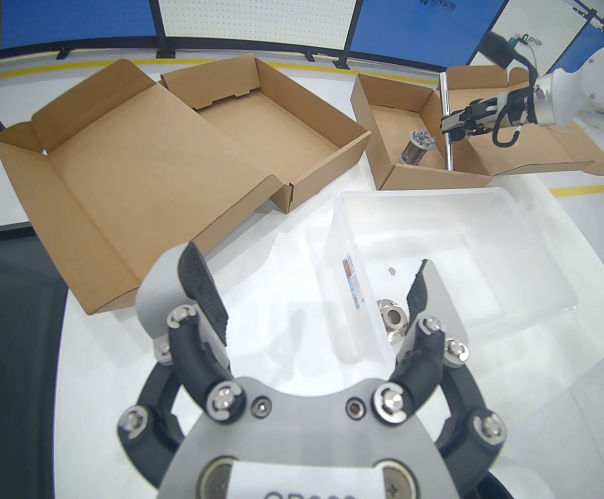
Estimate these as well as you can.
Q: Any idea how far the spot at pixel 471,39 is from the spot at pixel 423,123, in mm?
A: 2342 mm
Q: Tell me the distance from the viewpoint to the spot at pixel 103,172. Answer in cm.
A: 29.8 cm
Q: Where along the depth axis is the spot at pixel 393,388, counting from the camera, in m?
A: 0.062 m
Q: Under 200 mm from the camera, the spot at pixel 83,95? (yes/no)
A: No
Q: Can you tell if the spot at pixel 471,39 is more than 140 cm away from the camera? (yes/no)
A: Yes
